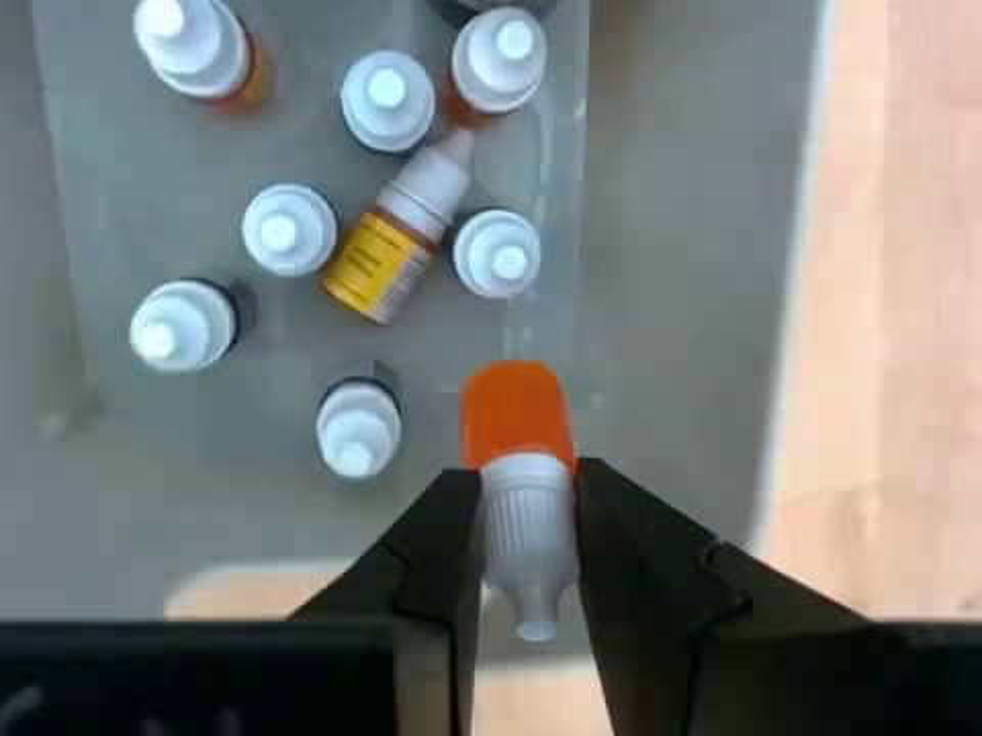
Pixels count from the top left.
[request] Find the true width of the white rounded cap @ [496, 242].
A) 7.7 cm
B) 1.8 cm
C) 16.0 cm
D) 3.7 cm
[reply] B
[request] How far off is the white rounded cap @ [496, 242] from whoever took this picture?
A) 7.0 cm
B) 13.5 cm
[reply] B
